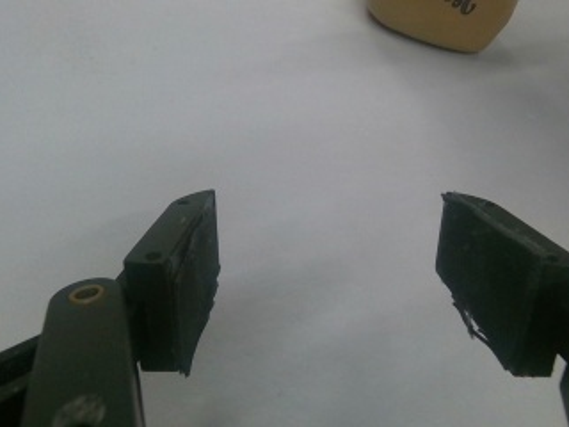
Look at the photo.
I want the one farther from the camera, the spot at (406, 351) or the spot at (160, 241). The spot at (406, 351).
I want the one farther from the camera, the spot at (363, 322) or the spot at (96, 319). The spot at (363, 322).
I want the one farther from the camera, the spot at (448, 178) or the spot at (292, 395). The spot at (448, 178).
What depth would a depth sensor at the camera report for the spot at (356, 130)? Roughly 6.8 in.
